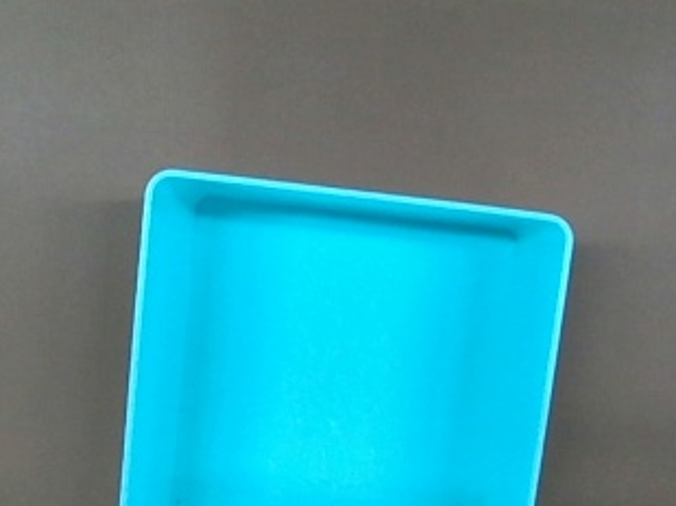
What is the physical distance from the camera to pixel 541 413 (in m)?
0.466

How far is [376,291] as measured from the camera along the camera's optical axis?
22.72 inches

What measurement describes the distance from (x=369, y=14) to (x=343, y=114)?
6.8 centimetres

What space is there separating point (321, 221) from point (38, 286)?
7.90 inches

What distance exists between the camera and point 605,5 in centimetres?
57.2

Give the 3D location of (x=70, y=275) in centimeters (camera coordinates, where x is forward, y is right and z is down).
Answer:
(58.4, -18.3, 1.6)

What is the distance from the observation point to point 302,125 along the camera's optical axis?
1.898 feet

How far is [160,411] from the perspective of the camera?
532 millimetres

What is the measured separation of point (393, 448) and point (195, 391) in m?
0.143

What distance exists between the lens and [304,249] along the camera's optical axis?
0.577 metres

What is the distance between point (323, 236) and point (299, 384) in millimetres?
103

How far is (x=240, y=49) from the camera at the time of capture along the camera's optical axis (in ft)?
1.896

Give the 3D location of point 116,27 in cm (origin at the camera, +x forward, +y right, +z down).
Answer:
(57.9, -14.8, -15.0)

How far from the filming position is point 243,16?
1.894ft

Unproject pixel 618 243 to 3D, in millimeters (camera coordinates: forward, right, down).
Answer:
(576, 192, -6)

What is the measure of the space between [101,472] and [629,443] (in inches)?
14.64

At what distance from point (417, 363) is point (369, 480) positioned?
0.089 m

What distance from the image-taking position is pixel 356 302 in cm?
57.7
